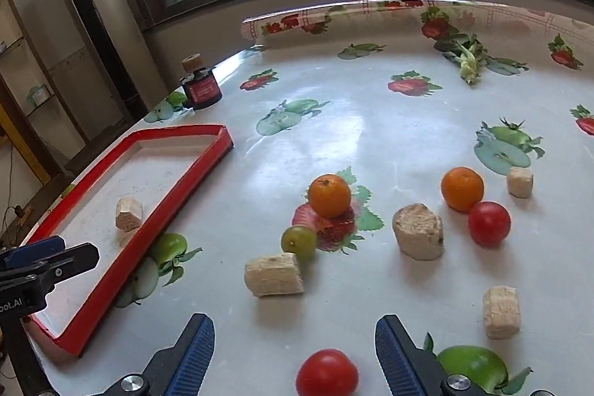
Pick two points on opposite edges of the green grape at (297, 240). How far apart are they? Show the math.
True size ≈ 2.5 cm
Opposite edges: (283, 233), (315, 250)
Apparent size = √((315 - 283)² + (250 - 233)²) = 36 px
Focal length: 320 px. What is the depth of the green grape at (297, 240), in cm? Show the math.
Depth = focal length × true size / apparent size = 320 × 2.5 / 36 = 22.2 cm
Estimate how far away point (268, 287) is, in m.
0.213
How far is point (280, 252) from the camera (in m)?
0.251
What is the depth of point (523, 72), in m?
0.357
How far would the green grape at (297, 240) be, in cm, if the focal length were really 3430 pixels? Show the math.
Depth = focal length × true size / apparent size = 3430 × 2.5 / 36 = 238.2 cm
